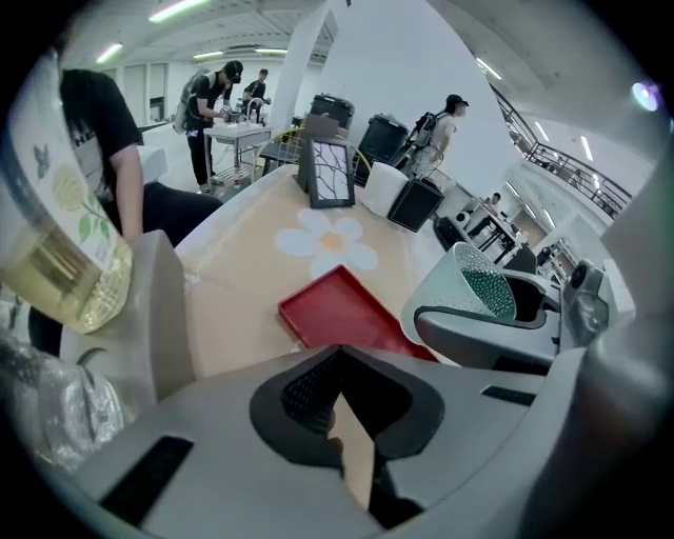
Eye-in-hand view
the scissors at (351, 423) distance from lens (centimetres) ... no scissors in this image
